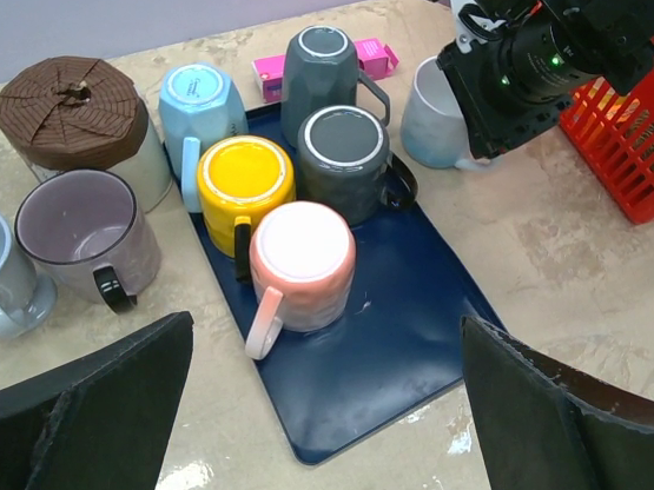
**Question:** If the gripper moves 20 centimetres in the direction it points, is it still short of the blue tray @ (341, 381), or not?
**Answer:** Nope

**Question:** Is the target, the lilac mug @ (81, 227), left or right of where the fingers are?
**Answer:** Left

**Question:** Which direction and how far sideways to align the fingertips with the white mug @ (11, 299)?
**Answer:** Left: 24.4 centimetres

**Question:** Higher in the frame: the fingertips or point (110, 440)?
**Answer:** The fingertips

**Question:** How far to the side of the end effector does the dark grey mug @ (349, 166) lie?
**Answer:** Right: 0.9 centimetres

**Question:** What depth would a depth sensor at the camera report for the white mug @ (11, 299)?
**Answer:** Roughly 33.9 centimetres

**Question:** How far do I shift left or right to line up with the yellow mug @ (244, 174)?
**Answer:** Left: 7.9 centimetres

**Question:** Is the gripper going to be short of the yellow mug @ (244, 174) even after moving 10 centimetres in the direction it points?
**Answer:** Yep

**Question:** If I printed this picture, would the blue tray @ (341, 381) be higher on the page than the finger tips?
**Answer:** Nope

